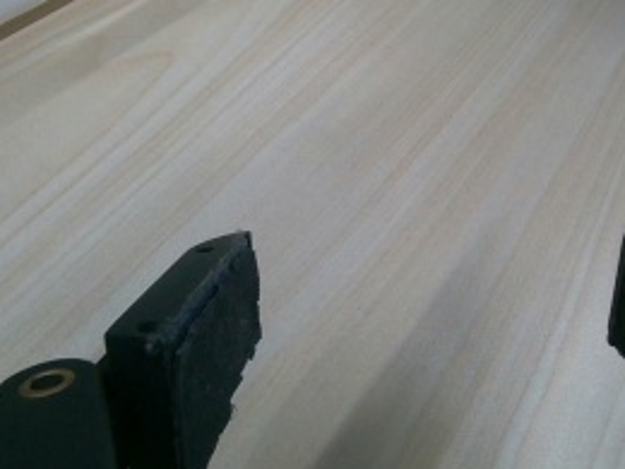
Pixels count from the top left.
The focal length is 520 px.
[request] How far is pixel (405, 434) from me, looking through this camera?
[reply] 5 inches
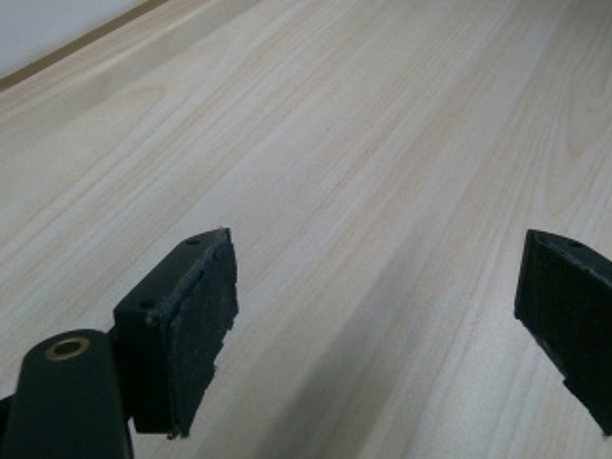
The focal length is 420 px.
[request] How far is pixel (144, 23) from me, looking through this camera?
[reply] 8 inches
